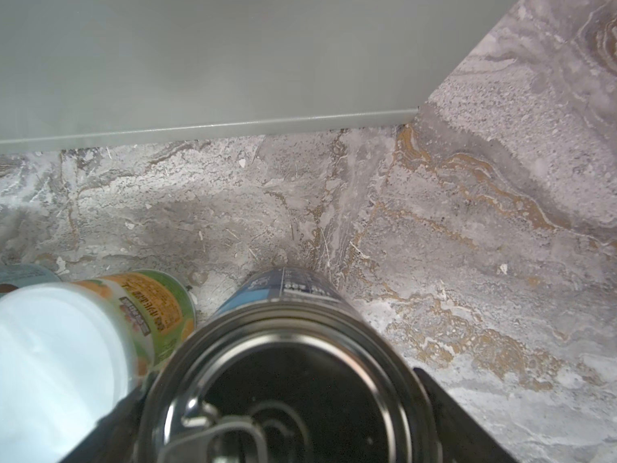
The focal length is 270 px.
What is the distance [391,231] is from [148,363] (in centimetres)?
16.7

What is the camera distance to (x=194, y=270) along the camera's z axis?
192 mm

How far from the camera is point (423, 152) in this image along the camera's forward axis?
20.5 cm

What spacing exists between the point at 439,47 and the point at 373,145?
80 millimetres

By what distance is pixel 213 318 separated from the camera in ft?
0.244

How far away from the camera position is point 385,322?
0.199 meters

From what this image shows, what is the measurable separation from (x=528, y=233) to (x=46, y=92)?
304 mm

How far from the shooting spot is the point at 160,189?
19.2 cm

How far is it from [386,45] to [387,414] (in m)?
0.130

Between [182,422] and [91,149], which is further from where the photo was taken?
[91,149]

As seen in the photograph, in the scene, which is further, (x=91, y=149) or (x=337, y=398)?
(x=91, y=149)

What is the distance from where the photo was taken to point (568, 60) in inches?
8.43

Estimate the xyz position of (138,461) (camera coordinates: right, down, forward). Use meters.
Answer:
(-0.045, 0.057, 0.067)

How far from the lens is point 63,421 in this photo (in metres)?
0.103

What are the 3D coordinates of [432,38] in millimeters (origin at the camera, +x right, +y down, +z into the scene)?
(51, -76, 120)

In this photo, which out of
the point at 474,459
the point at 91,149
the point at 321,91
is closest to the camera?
the point at 474,459

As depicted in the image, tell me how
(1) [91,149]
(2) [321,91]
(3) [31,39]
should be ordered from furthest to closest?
(1) [91,149], (2) [321,91], (3) [31,39]

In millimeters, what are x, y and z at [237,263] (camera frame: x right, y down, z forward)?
(-53, 22, 194)

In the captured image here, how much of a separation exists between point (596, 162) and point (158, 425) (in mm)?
296

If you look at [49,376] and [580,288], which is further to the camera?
[580,288]

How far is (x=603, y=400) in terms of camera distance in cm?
20.7

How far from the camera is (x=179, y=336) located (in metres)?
0.163

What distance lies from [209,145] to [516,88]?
0.741ft
